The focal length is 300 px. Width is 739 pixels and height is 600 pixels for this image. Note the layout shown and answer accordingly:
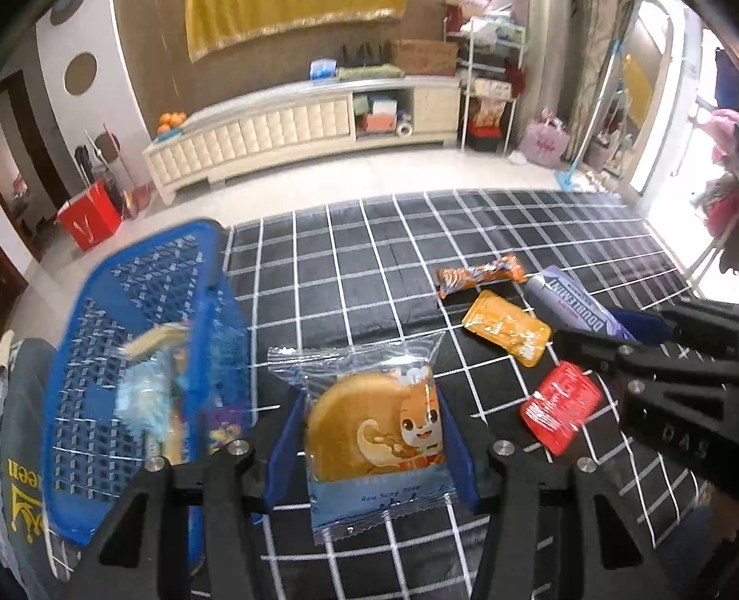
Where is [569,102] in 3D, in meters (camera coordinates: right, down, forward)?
(1.255, -1.270, 1.228)

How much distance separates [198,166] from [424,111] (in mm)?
1241

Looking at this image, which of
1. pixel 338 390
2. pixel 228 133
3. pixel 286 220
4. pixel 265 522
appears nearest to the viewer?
pixel 338 390

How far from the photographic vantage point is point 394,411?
0.099 m

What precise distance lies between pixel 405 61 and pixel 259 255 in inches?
56.78

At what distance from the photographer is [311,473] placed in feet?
0.309

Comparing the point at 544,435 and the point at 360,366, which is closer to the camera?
the point at 360,366

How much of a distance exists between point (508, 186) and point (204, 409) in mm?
1498

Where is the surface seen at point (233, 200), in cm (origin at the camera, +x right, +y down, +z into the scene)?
(-66.5, -49.4, 128.6)

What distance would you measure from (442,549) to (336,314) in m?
0.250

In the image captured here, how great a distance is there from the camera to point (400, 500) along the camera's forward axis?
0.293 ft

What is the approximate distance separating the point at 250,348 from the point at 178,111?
1.870m

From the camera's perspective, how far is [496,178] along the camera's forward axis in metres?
1.297

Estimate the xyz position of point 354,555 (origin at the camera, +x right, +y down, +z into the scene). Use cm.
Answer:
(-1.2, 20.0, 16.7)

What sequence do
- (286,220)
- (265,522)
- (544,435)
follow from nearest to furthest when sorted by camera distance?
(265,522) → (544,435) → (286,220)

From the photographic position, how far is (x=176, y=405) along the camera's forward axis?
21.1 cm

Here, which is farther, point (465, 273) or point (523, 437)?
point (465, 273)

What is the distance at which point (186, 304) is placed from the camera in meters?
0.283

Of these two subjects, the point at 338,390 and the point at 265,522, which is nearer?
the point at 338,390

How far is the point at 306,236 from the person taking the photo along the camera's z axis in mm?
393

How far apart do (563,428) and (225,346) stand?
30.8 cm

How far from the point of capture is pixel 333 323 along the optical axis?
30.4 centimetres

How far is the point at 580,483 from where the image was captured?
5.2 cm
